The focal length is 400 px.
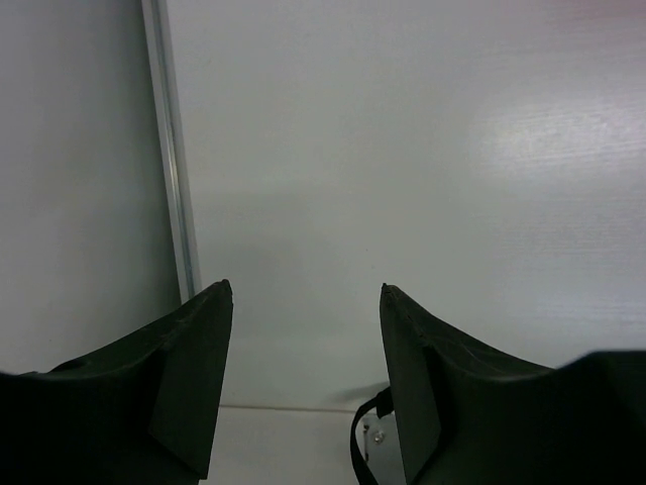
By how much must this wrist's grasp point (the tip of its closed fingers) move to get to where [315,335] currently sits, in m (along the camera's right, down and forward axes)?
(-0.004, 0.069, 0.224)

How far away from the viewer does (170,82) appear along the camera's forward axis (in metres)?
0.364

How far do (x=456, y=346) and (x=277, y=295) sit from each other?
30.0 centimetres

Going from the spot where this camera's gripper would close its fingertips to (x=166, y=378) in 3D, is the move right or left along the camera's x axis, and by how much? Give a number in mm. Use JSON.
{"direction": "left", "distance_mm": 28}

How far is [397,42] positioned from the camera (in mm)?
318

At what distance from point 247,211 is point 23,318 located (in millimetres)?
200

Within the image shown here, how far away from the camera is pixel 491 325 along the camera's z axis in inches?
13.32

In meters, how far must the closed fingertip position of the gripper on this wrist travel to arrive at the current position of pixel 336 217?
0.206

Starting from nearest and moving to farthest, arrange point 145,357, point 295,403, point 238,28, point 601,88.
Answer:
point 145,357, point 601,88, point 238,28, point 295,403

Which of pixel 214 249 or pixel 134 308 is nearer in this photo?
pixel 214 249

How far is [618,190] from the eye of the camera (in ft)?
0.989

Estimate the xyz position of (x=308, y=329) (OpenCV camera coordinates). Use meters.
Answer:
(-0.017, 0.082, 0.374)

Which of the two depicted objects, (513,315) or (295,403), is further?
(295,403)

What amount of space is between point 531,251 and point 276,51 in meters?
0.273

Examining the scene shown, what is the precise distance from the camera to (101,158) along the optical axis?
387 mm

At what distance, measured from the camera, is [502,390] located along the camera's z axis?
0.167 feet

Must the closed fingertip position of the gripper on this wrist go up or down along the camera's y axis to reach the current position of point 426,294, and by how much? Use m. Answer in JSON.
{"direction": "down", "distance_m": 0.026}

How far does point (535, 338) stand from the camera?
1.092 feet

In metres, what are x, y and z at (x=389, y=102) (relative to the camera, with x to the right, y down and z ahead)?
(0.051, -0.116, 0.326)

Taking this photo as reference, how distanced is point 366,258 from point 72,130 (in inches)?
11.57

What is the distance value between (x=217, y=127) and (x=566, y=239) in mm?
313

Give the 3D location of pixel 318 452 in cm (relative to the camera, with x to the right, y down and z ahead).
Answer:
(-0.8, 20.7, 39.0)

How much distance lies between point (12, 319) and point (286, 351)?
0.740 ft

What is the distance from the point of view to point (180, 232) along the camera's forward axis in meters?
0.395

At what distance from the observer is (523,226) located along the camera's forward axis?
0.320m

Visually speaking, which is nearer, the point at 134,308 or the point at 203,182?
the point at 203,182

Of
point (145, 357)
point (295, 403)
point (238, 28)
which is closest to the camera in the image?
point (145, 357)
